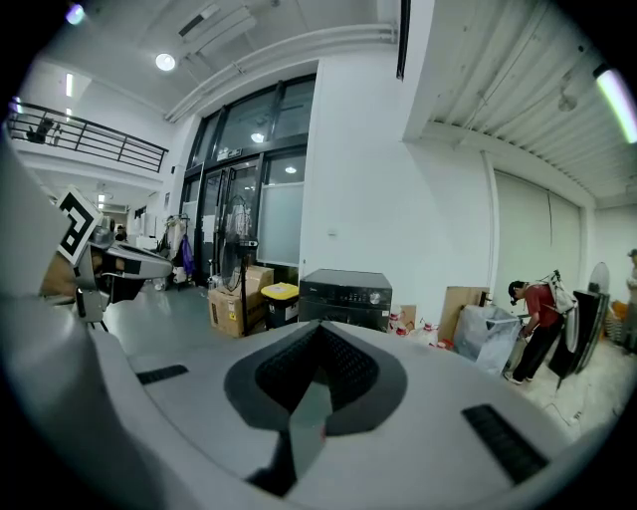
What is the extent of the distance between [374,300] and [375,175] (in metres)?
1.343

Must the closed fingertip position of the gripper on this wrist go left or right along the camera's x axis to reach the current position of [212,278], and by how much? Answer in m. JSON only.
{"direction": "left", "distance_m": 1.443}

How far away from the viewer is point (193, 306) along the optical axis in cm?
186.4

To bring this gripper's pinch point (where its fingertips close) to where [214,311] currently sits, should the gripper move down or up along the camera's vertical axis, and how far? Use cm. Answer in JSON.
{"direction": "down", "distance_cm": 66.1}

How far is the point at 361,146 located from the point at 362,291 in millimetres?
1626

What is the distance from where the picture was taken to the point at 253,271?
1.827 meters

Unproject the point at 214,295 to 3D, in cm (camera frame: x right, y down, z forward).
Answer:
(-119.3, 51.2, 142.5)

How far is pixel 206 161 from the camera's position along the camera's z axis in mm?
2657

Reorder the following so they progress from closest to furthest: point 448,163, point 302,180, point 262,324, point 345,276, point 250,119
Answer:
point 345,276
point 448,163
point 262,324
point 302,180
point 250,119

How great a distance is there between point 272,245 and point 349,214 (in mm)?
1309

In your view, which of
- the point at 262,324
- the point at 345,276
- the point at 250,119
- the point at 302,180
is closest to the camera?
the point at 345,276

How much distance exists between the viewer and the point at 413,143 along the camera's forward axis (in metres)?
1.381

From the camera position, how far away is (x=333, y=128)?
162.7cm

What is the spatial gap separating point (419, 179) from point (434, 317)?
1532 mm

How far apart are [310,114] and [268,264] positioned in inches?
107.15

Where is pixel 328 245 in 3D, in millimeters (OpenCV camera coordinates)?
(78, -42, 1678)

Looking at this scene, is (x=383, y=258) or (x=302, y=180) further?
(x=302, y=180)

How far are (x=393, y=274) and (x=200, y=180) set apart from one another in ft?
13.447

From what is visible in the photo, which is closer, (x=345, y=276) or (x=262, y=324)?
(x=345, y=276)

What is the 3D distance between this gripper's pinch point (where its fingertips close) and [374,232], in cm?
155.6

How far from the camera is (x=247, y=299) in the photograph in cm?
150.7

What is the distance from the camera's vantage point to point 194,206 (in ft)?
9.138

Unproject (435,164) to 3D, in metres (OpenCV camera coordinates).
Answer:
(1.282, -0.954, 1.329)

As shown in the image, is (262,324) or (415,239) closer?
(415,239)

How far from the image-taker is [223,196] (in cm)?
250.6

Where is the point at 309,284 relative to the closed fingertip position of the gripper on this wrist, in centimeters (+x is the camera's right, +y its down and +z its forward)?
(-7.6, 17.3, 84.4)

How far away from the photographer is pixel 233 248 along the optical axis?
1164 millimetres
